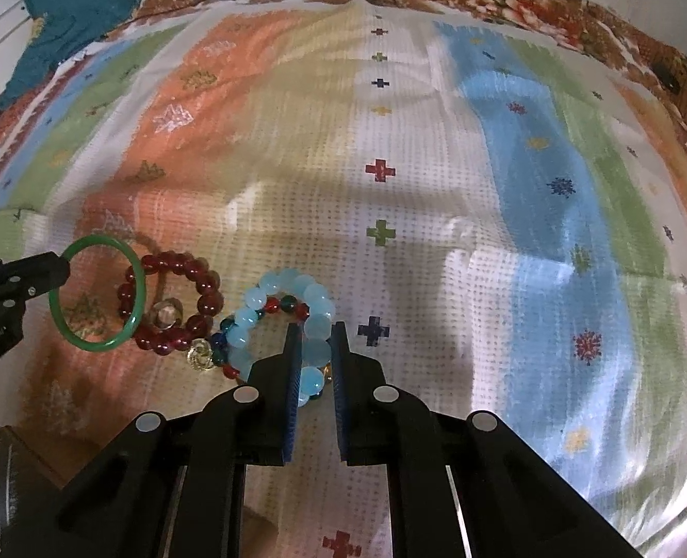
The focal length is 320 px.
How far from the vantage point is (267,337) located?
6.44 inches

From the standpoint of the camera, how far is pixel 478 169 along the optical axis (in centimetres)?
20.4

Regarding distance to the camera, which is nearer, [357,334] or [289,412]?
[289,412]

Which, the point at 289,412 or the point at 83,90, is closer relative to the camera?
the point at 289,412

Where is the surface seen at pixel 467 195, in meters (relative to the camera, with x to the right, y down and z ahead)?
(0.083, -0.054, 0.195)

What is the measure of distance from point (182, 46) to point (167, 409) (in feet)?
1.391

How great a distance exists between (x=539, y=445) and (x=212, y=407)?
168mm

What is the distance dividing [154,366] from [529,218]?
0.252m

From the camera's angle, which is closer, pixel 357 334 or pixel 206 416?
pixel 206 416

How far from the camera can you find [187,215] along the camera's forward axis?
18.9 cm

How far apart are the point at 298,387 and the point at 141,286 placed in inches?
4.92

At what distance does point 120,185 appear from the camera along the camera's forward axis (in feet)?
0.659

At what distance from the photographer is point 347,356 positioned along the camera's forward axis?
9.8 centimetres

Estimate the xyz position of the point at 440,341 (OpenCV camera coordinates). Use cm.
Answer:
(5.0, 3.2, 15.7)

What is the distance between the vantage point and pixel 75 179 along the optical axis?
0.207m

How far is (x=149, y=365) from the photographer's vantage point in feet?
0.512

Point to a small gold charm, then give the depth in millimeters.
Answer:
[200, 355], 159 millimeters

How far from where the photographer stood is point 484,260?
0.167m
